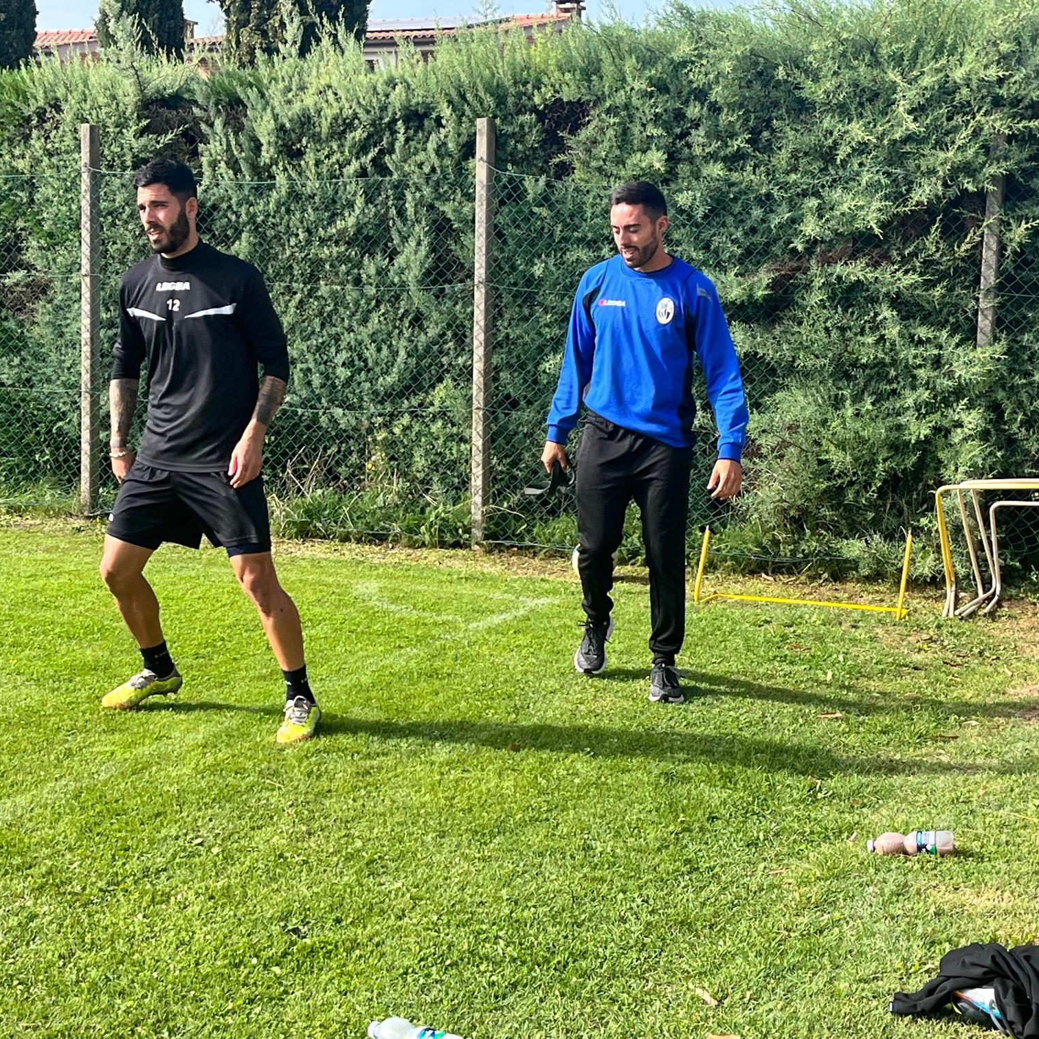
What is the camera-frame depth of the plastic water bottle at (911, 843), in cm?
388.1
